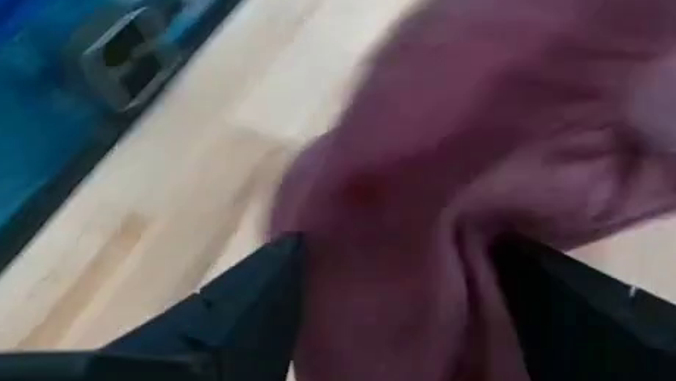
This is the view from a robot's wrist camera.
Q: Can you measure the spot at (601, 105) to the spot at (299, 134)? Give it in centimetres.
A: About 19.7 cm.
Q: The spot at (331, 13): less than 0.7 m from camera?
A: Yes.
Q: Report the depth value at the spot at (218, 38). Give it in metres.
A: About 0.320 m.
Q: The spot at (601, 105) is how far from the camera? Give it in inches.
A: About 3.6 in.
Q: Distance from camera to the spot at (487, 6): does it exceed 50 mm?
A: Yes.
